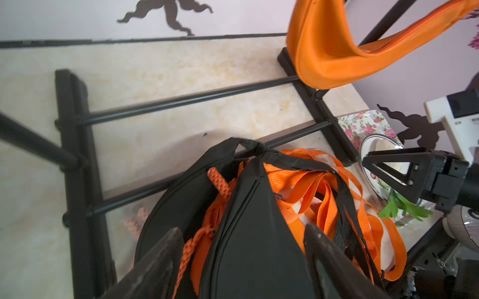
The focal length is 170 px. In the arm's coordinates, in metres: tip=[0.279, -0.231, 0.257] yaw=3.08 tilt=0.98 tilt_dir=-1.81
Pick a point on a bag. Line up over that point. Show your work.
Bag: pixel (331, 62)
Spot straight below the gripper: (218, 238)
Error right in the image ≈ 0.151 m
Error up in the image ≈ 0.222 m
Image right, in the arm's axes = (cos(yaw), sin(yaw)) = (cos(3.08), sin(3.08)) = (-0.998, 0.062)
Image up, in the arm's axes = (-sin(yaw), cos(yaw)) = (-0.062, -0.998)
Move = error right × image right + error up × image up = 0.151 × (-0.998, 0.062) + 0.222 × (-0.062, -0.998) = (-0.164, -0.212) m
Goal = tip + move = (0.279, -0.231) + (-0.164, -0.212) = (0.115, -0.443) m
Length of the move = √((-0.164)² + (-0.212)²) = 0.268 m
Lined up before moving (within 0.02 m)? 0.268 ≥ 0.02, so no
